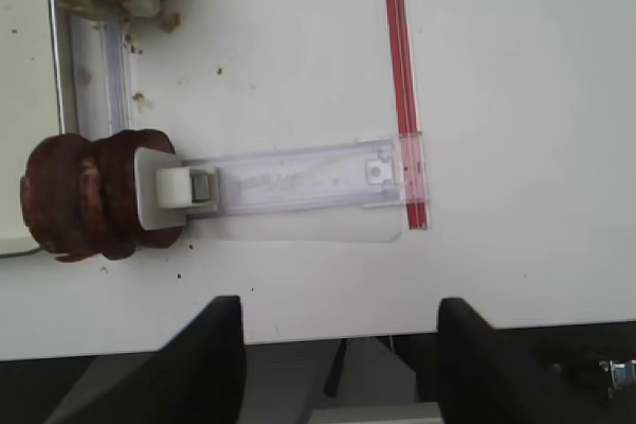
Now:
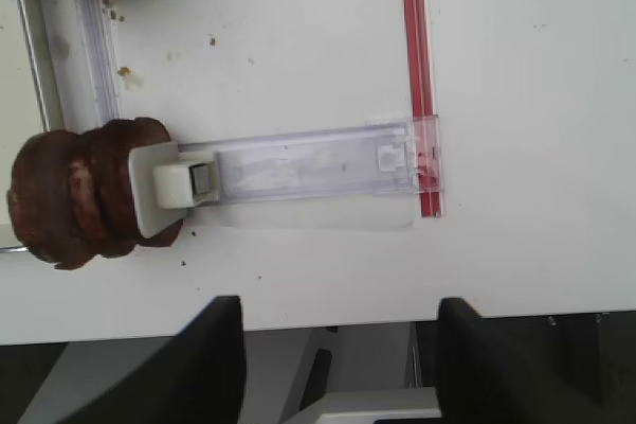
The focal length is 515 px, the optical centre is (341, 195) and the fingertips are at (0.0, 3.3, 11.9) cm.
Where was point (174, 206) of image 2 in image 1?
[173, 205]
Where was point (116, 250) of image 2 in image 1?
[118, 251]
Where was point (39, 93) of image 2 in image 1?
[60, 111]
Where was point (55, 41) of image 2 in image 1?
[80, 72]
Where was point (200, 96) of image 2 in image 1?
[204, 118]
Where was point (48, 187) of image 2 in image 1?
[58, 178]
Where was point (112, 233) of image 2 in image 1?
[114, 234]
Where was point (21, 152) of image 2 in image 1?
[38, 145]
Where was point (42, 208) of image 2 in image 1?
[51, 197]
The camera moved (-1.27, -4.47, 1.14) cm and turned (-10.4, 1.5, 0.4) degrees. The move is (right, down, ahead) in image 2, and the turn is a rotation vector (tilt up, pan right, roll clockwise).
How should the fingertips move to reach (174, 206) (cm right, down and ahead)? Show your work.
Same point in image 1: (173, 205)
Lens distortion: small
Without the rotation = (173, 205) rotated by (10.4, -1.5, -0.4) degrees = (155, 112)
Parallax in y = 112 - 206 = -94 px
Pixels from centre = 112 - 195 = -83 px
Depth = (focal length · move down - pixels from centre · move ahead) / parallax = (515 · (-4.47) - (-83) · 1.14) / (-94) = (-2302.05 - (-94.62)) / (-94) = -2207.43 / (-94) = 23.5 cm
Right of the camera = (x - centre x) · depth / focal length = (174 - 341) · 23.5 / 515 = -7.6 cm
Down from the camera = (y - centre y) · depth / focal length = (206 - 195) · 23.5 / 515 = 0.5 cm
Offset = (right, down, depth) - fingertips = (-7.6, 0.5, 23.5) - (0.0, 3.3, 11.9) = (-7.6, -2.8, 11.6) cm
Between the fingers? no
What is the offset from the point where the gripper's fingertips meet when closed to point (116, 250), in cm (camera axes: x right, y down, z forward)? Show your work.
Same point in image 1: (118, 251)
Lens distortion: small
Without the rotation = (118, 251) rotated by (10.4, -1.5, -0.4) degrees = (103, 159)
Parallax in y = 159 - 250 = -91 px
Pixels from centre = 159 - 195 = -36 px
Depth = (focal length · move down - pixels from centre · move ahead) / parallax = (515 · (-4.47) - (-36) · 1.14) / (-91) = (-2302.05 - (-41.04)) / (-91) = -2261.01 / (-91) = 24.8 cm
Right of the camera = (x - centre x) · depth / focal length = (116 - 341) · 24.8 / 515 = -10.8 cm
Down from the camera = (y - centre y) · depth / focal length = (250 - 195) · 24.8 / 515 = 2.6 cm
Offset = (right, down, depth) - fingertips = (-10.8, 2.6, 24.8) - (0.0, 3.3, 11.9) = (-10.8, -0.7, 12.9) cm
Between the fingers? no
